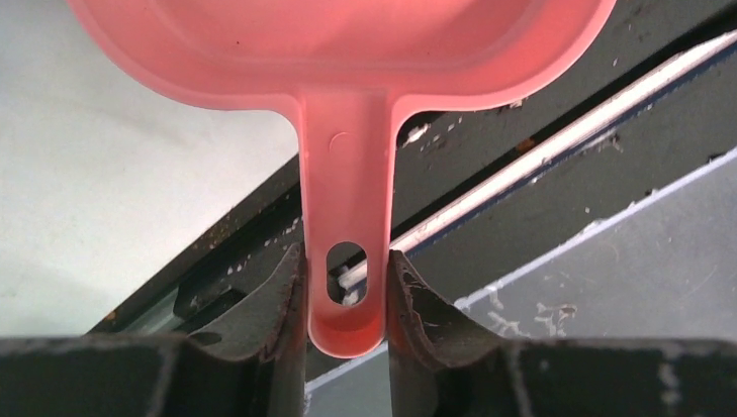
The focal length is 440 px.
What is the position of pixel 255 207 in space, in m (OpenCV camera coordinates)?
(-0.055, 0.000, 0.211)

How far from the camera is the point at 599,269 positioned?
0.269 m

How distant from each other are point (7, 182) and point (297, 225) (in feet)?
0.416

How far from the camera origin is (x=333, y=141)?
0.402ft

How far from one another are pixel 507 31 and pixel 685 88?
0.333 ft

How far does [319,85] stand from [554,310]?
24.6 cm

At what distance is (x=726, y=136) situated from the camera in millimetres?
211

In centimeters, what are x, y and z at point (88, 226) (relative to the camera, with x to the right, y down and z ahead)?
(-13.4, 0.9, 20.3)

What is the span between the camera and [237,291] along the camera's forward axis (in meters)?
0.245

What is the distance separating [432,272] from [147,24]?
18.5cm

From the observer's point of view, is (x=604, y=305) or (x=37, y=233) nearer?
(x=37, y=233)

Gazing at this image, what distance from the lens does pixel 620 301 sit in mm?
297

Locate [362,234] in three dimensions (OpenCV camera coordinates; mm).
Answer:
(-2, 8, 132)

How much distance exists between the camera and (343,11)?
14.3 cm

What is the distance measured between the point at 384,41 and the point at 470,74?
0.033 meters

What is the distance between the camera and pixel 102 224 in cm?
20.3

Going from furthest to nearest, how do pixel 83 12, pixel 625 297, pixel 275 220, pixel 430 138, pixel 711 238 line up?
pixel 625 297 > pixel 711 238 > pixel 275 220 > pixel 430 138 > pixel 83 12

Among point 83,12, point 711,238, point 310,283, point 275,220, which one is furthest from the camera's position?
point 711,238

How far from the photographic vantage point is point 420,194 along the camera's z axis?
0.215m

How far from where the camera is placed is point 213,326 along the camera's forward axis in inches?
3.11

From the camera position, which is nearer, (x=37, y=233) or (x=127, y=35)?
(x=127, y=35)

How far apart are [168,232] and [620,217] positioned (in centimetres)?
23.9

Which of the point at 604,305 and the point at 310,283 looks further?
the point at 604,305
